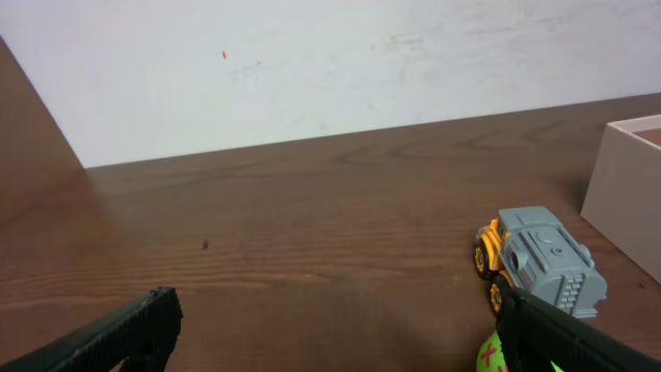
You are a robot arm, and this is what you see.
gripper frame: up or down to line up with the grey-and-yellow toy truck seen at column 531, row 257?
down
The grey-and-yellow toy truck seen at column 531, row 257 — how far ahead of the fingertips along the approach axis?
0.11 m
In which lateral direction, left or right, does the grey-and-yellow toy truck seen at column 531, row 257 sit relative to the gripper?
right
